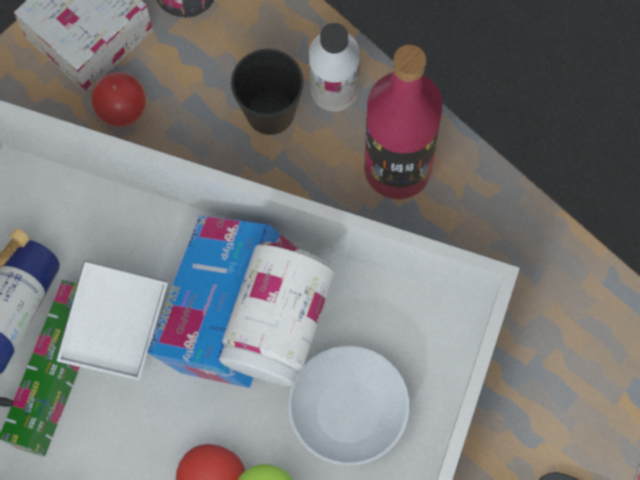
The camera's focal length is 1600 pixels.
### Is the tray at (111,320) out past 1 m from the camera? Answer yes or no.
Yes

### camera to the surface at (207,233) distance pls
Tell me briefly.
About 1.70 m.

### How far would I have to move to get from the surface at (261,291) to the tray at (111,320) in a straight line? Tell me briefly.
approx 0.19 m

